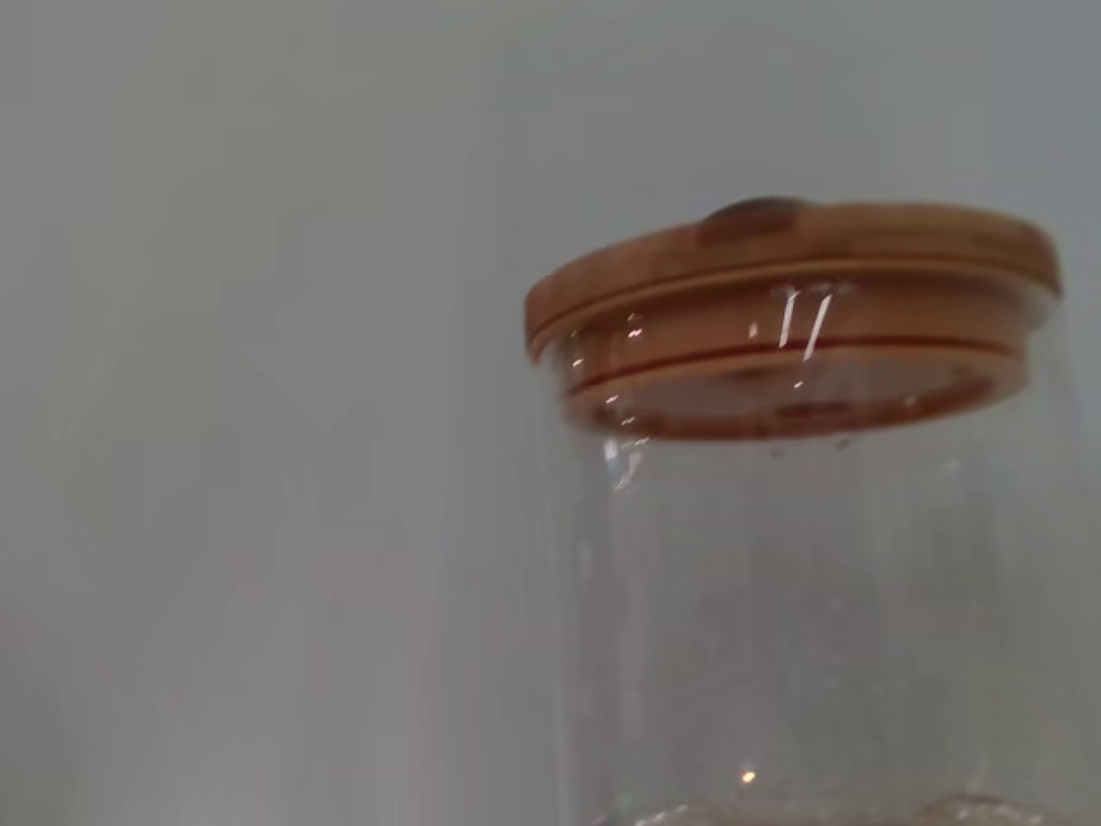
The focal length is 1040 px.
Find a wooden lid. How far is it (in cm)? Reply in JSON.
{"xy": [790, 284], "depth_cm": 24.3}
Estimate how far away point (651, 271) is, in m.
0.25
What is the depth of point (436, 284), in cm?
57.4
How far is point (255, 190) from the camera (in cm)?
65.6
